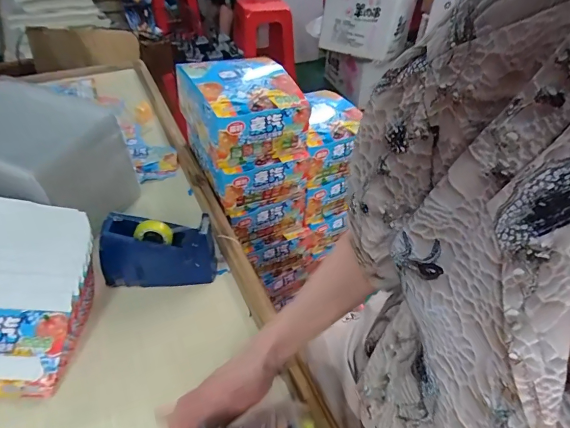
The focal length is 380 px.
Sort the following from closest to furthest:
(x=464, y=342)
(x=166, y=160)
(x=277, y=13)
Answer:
(x=464, y=342) → (x=166, y=160) → (x=277, y=13)

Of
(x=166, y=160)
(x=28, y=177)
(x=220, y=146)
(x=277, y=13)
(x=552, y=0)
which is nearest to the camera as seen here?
(x=552, y=0)

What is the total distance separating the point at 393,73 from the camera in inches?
9.45

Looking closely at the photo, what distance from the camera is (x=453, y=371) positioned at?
23.3 centimetres

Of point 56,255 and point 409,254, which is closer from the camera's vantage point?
point 409,254

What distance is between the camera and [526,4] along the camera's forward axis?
0.177m

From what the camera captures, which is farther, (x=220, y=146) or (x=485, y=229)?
(x=220, y=146)

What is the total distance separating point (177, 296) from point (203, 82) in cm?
31.9

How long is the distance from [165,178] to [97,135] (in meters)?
0.166

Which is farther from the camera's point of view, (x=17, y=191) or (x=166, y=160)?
(x=166, y=160)

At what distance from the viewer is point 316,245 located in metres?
0.782

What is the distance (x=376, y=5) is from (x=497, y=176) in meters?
1.769

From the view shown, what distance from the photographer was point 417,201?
25.6 cm

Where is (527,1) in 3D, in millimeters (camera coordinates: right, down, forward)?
(114, -100, 177)

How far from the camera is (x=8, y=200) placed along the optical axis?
0.453m

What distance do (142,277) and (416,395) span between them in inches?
13.18

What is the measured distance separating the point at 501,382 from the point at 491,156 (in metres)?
0.120

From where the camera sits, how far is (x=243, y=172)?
57.9 cm

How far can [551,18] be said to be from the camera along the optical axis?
16.9cm

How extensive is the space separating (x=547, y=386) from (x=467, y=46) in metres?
0.169

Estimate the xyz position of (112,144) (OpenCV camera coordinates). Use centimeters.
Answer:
(-23.9, -9.6, 52.1)

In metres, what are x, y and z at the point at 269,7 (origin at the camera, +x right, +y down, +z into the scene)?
(-0.085, -1.100, 2.001)

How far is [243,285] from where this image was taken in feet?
1.580
